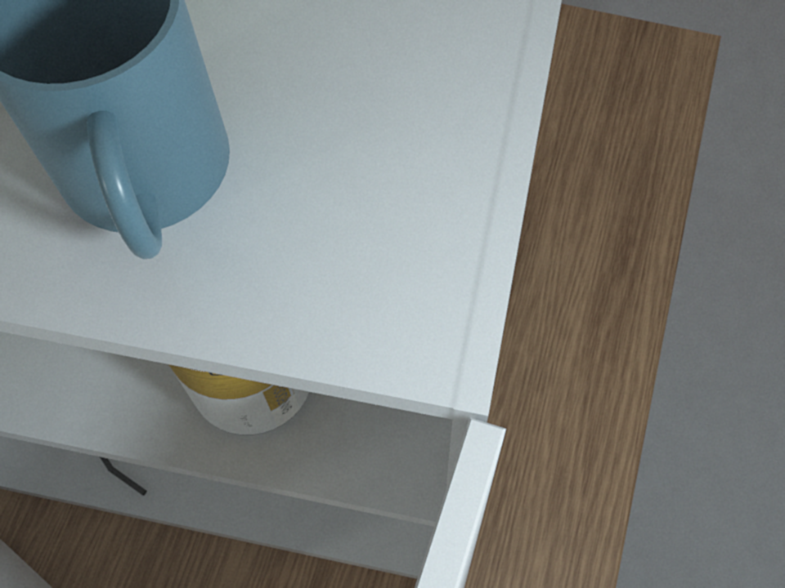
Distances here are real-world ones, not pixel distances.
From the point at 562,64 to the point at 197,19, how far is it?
22.26 inches

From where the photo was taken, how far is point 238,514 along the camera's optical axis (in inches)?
28.25

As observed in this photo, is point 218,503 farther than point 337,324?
Yes

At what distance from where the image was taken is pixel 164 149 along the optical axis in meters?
0.342

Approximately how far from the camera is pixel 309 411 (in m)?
0.549

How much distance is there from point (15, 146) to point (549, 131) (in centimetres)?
58.6

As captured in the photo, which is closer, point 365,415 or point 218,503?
point 365,415

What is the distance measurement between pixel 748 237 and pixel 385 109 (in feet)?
4.229

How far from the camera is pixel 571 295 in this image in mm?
808

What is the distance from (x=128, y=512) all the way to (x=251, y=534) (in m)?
0.099

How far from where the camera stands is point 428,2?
43.2 cm

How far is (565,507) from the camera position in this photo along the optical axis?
725 millimetres

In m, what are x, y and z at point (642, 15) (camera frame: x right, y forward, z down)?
(0.481, 1.768, -0.537)

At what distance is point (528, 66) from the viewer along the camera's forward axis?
41.3 centimetres

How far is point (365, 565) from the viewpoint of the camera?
700 mm

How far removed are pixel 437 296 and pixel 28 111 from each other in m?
0.163

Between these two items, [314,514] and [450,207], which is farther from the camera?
[314,514]

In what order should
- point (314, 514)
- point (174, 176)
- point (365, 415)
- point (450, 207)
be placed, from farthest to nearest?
1. point (314, 514)
2. point (365, 415)
3. point (450, 207)
4. point (174, 176)

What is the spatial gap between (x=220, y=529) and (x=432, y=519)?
0.255m

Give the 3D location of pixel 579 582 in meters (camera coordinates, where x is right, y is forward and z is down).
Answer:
(0.142, 0.700, 0.220)

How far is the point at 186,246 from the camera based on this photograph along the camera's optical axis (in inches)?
14.84

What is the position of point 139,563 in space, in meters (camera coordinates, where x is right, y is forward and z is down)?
(-0.197, 0.716, 0.210)

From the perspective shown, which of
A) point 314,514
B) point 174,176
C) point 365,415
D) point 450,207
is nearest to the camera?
point 174,176
